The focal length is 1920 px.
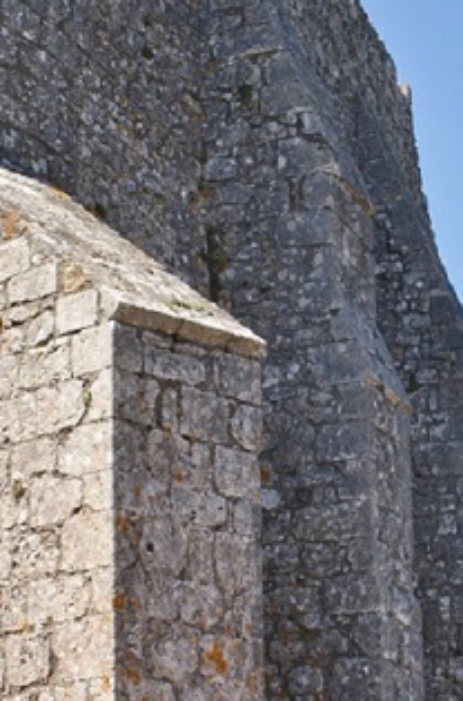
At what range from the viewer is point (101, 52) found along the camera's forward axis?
43.0ft

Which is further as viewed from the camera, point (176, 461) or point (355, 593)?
point (355, 593)

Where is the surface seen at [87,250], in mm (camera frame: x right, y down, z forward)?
(-726, -505, 9773)

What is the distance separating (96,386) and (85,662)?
1.28 meters

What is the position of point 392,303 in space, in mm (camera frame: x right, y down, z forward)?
(1459, -422, 17394)

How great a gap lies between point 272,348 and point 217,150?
1.72 m

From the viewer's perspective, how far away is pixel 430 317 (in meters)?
17.2

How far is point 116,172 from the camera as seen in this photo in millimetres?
12970

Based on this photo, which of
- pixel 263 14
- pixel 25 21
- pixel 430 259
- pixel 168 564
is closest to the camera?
pixel 168 564

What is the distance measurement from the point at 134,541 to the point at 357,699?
4.03 meters

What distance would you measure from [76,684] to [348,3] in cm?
1162

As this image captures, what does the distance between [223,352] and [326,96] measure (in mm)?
6646

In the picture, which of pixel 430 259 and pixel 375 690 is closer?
pixel 375 690

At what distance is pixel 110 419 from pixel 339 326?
4.63m

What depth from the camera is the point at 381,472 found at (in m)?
13.0

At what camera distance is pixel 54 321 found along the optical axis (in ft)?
30.5

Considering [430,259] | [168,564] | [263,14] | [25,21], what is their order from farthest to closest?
[430,259] → [263,14] → [25,21] → [168,564]

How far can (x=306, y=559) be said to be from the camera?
505 inches

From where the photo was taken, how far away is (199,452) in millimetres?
9218

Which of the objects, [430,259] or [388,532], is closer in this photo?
[388,532]

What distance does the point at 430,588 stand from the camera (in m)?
16.2

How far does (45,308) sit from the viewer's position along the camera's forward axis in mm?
9386

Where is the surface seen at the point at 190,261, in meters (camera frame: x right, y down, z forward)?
(-0.29, -0.63, 13.76)
